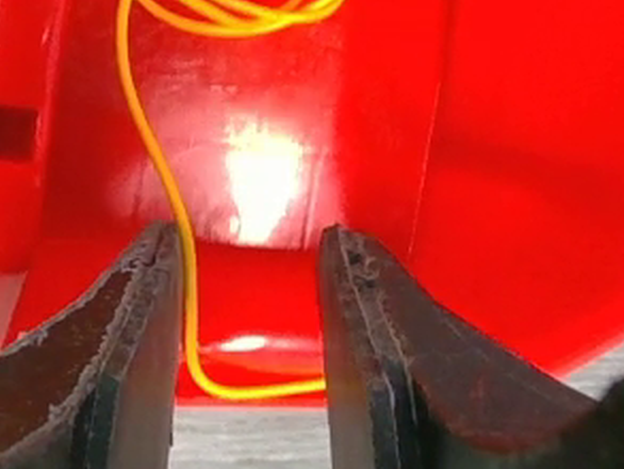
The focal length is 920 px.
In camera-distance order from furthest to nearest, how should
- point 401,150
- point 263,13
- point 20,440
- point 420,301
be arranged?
point 401,150
point 263,13
point 420,301
point 20,440

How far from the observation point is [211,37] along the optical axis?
0.196 meters

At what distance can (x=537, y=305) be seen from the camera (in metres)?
0.183

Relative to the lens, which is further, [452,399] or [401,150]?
[401,150]

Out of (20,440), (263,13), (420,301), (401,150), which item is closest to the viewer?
(20,440)

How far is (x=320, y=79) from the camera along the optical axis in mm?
208

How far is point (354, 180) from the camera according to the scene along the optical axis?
216 mm

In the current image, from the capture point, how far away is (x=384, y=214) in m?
0.221

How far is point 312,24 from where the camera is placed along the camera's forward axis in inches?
8.06

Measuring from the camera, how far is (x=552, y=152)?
0.181 metres

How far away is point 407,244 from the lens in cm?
22.5

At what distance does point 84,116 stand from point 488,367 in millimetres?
124

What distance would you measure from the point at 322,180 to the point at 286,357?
0.053 metres

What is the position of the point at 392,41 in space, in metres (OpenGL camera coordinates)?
(0.019, 0.045, -0.212)

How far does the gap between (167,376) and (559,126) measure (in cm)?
10.0

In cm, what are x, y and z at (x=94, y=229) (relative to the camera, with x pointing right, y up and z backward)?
(-4.7, 0.1, -19.7)

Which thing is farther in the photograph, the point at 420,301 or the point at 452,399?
the point at 420,301

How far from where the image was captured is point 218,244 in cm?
20.7

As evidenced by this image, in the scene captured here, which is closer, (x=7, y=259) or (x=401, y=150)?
(x=7, y=259)

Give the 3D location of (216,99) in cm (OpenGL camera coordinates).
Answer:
(-2.1, 3.0, -20.0)

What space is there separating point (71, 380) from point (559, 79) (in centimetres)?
12.4

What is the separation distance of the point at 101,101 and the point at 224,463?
3.59 inches
